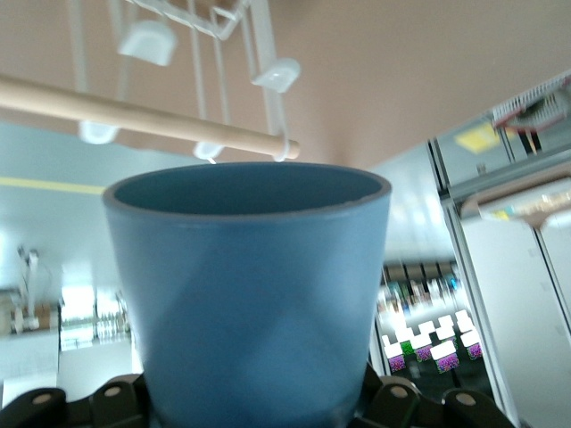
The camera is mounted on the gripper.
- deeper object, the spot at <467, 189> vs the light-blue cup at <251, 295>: the spot at <467, 189>
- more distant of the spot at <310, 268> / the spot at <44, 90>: the spot at <44, 90>
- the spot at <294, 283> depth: 79mm
